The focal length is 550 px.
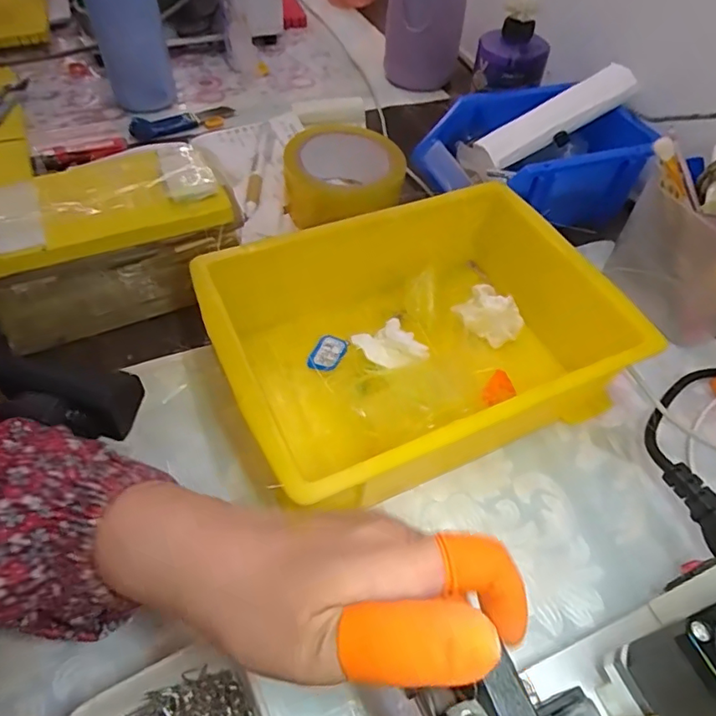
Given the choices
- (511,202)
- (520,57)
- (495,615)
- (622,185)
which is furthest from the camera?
(520,57)

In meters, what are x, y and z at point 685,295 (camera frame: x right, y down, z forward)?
(0.239, -0.045, 0.399)

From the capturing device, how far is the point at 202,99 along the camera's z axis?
2.063 feet

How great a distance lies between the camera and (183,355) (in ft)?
1.263

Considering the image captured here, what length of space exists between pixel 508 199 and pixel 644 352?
144 mm

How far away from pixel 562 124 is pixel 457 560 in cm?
42.5

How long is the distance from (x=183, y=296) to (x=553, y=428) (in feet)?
0.914

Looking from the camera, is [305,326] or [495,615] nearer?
[495,615]

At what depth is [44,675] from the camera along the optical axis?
26.4cm

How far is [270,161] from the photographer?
0.530 m

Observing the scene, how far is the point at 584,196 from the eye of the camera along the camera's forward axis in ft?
1.552

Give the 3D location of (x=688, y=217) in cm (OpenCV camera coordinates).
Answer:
(23.0, -9.8, 38.1)

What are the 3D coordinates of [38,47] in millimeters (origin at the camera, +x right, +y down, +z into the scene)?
(-388, -378, 666)

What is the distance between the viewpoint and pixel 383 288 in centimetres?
41.2

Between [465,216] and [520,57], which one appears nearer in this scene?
[465,216]

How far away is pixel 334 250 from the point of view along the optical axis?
0.376 metres

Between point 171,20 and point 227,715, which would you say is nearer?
point 227,715

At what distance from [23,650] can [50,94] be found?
59.0 cm

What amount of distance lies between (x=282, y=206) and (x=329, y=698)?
0.385 metres

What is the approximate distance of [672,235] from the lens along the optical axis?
0.398m

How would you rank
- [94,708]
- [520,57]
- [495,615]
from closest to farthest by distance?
1. [495,615]
2. [94,708]
3. [520,57]

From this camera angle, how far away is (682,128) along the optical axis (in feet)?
1.309

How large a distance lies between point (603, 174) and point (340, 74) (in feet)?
1.223
